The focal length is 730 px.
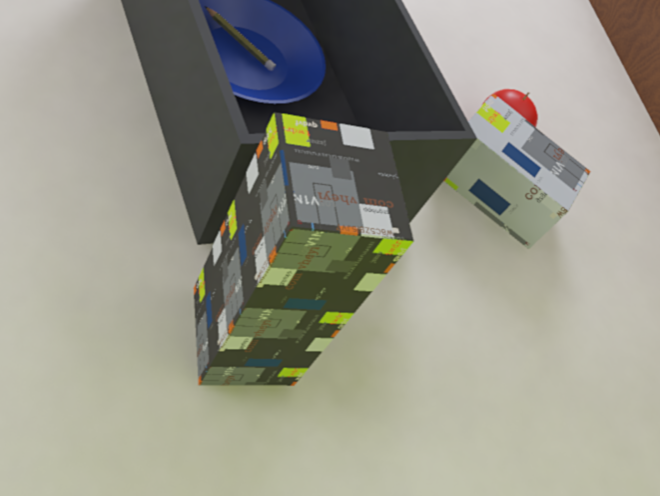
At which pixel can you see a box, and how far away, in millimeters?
(298,251), 372 millimeters

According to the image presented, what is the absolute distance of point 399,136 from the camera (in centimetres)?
53.2

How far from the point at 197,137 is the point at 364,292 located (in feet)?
0.648

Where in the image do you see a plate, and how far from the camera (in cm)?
(272,41), 71.4 cm

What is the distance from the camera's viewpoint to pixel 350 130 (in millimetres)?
407

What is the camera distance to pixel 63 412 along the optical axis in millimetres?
456

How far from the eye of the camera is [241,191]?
0.440 meters

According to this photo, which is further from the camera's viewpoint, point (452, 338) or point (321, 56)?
point (321, 56)

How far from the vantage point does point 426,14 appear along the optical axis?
862 mm

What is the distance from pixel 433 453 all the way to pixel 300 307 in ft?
0.619

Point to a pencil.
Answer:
[242,39]

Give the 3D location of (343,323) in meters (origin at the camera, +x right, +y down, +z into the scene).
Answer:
(0.009, 0.047, 0.450)

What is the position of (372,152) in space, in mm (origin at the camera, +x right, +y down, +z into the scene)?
(24, -53, 404)

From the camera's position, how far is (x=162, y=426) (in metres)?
0.473

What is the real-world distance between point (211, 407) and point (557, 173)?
39.1 centimetres

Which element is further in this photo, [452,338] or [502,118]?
[502,118]

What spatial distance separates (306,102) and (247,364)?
302 mm

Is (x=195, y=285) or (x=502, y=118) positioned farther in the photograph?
(x=502, y=118)

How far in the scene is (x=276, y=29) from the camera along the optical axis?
0.717 metres

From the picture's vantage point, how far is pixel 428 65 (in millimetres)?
598
